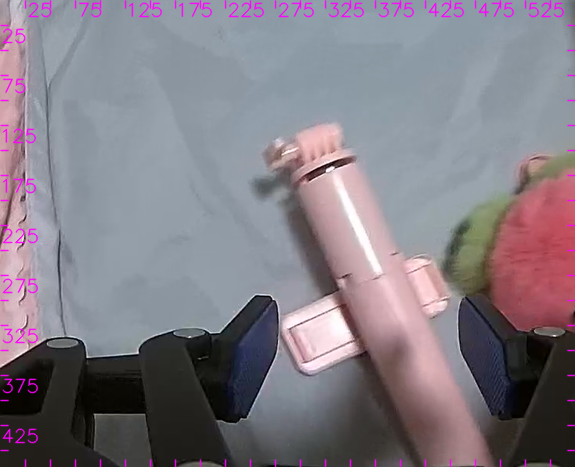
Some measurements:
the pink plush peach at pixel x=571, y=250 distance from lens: 21.5 cm
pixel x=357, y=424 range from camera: 23.9 cm
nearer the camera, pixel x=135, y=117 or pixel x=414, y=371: pixel x=414, y=371
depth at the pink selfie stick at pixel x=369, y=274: 22.8 cm
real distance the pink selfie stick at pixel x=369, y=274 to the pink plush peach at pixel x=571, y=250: 8.2 cm
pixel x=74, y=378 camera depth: 9.5 cm
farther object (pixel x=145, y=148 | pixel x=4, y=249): pixel x=145, y=148
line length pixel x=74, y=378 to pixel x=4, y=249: 16.4 cm
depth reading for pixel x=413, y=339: 22.4 cm
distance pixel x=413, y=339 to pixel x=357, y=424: 4.6 cm
